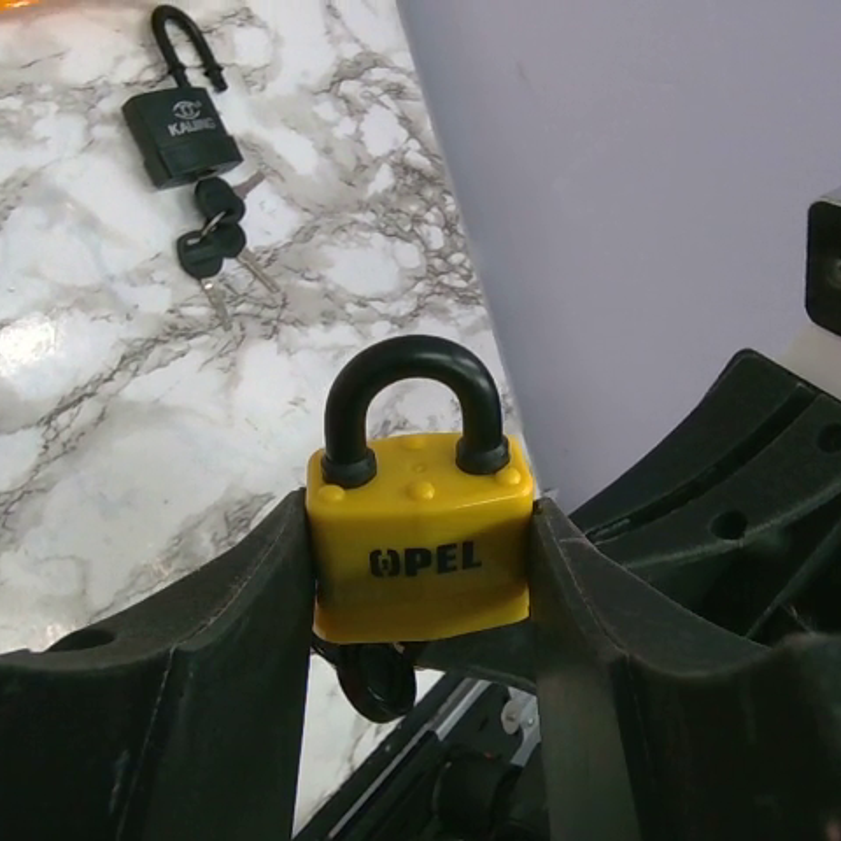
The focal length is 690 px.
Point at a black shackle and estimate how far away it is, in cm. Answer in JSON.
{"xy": [407, 358], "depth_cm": 12.0}
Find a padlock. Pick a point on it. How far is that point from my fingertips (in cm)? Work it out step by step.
Where the fingertips would meet: at (427, 515), depth: about 14.9 cm
Padlock: at (419, 517), depth: about 12.7 cm
Forward = object depth - fingertip depth = 12.7 - 14.9 = -2.2 cm
Right of the fingertips: about 0.0 cm
Down from the fingertips: about -0.2 cm
Straight-line distance = sqrt(forward^2 + right^2 + down^2) = sqrt((-2.2)^2 + 0.0^2 + (-0.2)^2) = 2.2 cm
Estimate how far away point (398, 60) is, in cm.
59.2
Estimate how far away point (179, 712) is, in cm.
6.9
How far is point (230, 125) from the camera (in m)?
0.452
